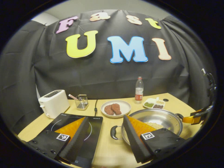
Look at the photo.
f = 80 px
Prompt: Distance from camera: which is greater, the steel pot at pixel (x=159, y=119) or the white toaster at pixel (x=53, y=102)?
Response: white toaster

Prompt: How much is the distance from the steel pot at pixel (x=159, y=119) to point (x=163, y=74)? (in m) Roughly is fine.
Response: 0.54

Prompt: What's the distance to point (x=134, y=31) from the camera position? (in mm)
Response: 585

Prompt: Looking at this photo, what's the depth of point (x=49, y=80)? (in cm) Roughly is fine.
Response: 62

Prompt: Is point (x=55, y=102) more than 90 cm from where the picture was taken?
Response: No

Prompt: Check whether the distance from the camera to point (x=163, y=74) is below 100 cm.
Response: Yes

